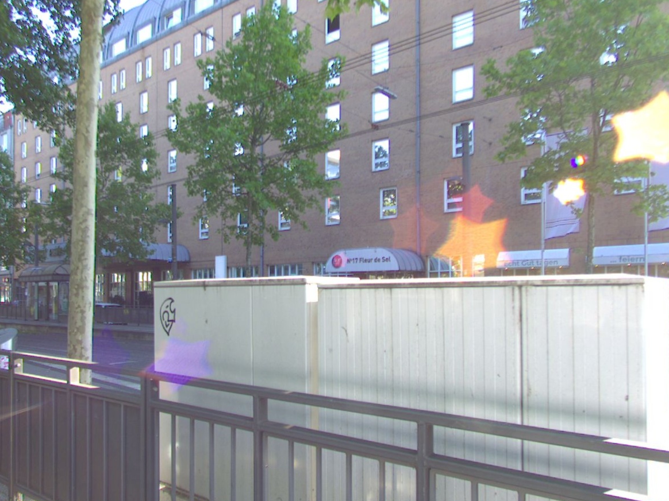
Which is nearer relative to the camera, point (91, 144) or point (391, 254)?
point (91, 144)

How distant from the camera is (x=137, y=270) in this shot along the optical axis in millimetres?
46953

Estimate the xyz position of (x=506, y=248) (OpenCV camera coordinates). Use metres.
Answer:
(8.16, -0.06, 29.24)

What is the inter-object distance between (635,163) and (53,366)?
44.4ft

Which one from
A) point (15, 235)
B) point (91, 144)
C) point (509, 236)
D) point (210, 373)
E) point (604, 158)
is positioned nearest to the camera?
point (91, 144)

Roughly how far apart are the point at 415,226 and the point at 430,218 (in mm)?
941

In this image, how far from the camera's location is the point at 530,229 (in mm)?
28630

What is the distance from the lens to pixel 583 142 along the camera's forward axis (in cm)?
1397

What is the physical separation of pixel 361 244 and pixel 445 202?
541cm

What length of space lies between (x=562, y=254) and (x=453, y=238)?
209 inches

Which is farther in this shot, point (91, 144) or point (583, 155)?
point (583, 155)

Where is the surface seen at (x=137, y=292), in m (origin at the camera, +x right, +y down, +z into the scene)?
(-16.77, 3.43, 47.11)

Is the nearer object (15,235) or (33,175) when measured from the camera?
(15,235)

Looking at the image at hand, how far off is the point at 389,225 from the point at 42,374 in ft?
82.2

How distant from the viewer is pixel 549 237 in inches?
926

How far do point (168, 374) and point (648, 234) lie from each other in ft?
72.1

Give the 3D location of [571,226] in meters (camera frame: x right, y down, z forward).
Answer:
(8.72, -0.83, 22.95)

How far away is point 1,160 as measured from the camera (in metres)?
37.5

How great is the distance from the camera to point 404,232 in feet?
107

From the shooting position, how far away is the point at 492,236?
29.7 m

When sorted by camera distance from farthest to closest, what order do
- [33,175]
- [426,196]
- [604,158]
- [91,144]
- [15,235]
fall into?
[33,175] > [15,235] > [426,196] > [604,158] > [91,144]

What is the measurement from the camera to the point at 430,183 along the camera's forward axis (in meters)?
31.8

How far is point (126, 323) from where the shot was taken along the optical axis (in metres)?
26.9
